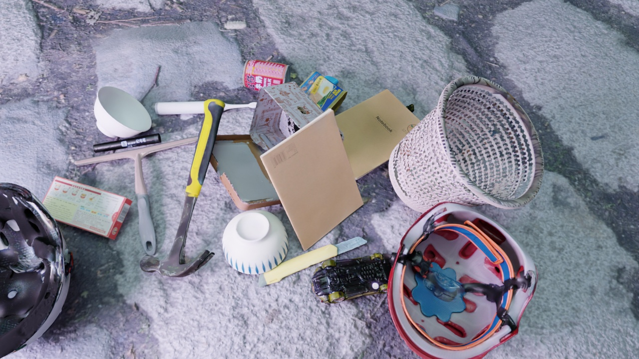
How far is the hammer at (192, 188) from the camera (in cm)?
80.3
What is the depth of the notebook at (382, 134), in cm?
93.1
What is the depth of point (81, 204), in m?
0.815
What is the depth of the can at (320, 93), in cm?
96.9
